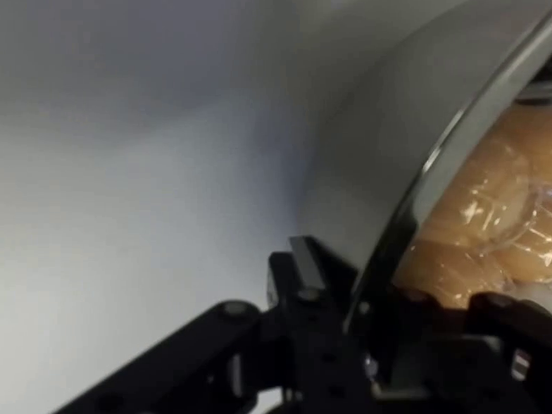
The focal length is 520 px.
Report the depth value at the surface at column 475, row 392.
Approx. 9.3cm
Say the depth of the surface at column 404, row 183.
Approx. 12.6cm
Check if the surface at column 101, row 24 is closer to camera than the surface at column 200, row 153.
Yes
